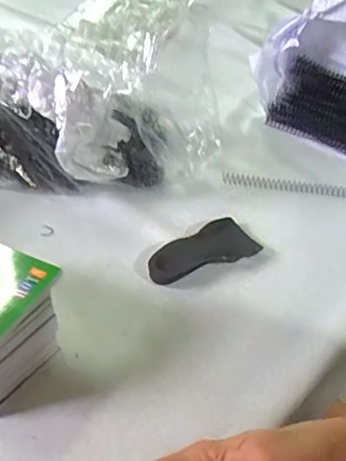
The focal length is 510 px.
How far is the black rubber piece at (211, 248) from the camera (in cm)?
53.7
